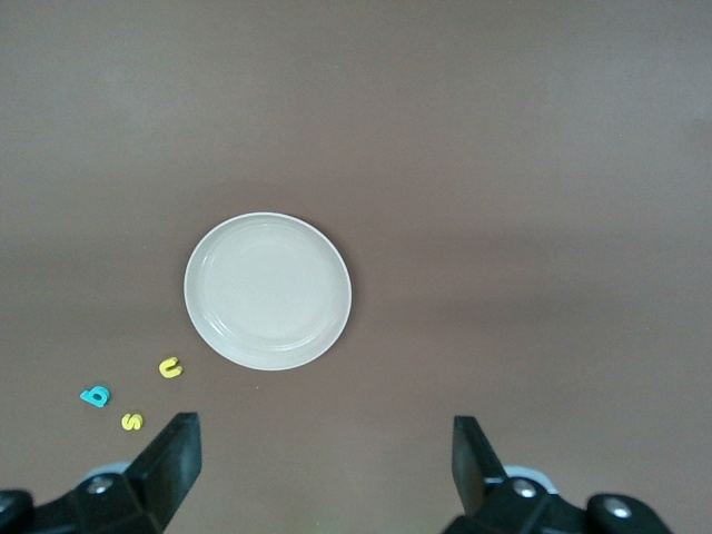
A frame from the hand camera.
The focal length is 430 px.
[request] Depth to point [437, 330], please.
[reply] About 21.8 inches.
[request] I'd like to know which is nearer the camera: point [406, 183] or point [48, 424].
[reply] Point [406, 183].
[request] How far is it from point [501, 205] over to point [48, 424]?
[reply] About 26.1 inches.
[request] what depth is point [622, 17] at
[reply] About 18.2 inches.
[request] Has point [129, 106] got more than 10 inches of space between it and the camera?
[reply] Yes.
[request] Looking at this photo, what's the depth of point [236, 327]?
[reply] About 21.3 inches.
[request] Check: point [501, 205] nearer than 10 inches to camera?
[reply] No.
